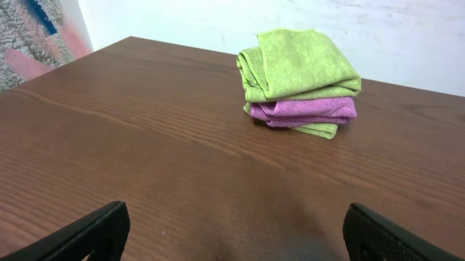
| the pink-purple cloth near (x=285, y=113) forward separation from the jaw tips along the tool axis | 23.1 cm. |
| the pink-purple cloth horizontal side vs hand | Right. |
